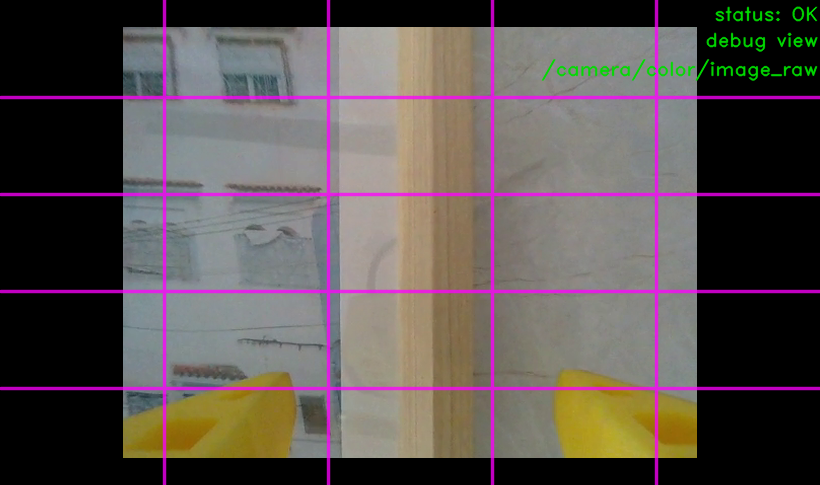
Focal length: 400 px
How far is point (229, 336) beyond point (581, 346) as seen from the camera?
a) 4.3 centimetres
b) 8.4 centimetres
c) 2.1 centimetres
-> c)
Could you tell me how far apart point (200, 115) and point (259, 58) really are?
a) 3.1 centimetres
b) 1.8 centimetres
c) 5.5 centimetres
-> a)
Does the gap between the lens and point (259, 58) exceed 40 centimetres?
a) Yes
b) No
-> b)
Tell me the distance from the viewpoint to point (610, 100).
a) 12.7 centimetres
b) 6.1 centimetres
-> a)
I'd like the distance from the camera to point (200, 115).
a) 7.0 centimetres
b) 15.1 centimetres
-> b)
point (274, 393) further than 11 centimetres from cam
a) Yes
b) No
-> b)
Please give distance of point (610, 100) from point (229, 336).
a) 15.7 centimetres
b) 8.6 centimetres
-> a)
